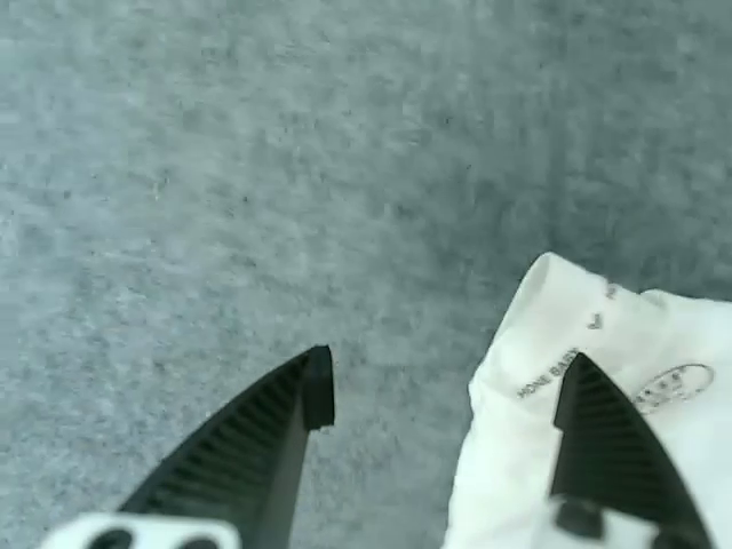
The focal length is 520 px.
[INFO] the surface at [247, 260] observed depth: 19.7 centimeters.
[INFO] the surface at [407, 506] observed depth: 20.5 centimeters.
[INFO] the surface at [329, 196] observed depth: 19.4 centimeters.
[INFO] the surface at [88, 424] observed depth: 20.4 centimeters.
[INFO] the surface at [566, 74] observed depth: 18.9 centimeters.
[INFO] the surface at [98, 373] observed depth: 20.2 centimeters.
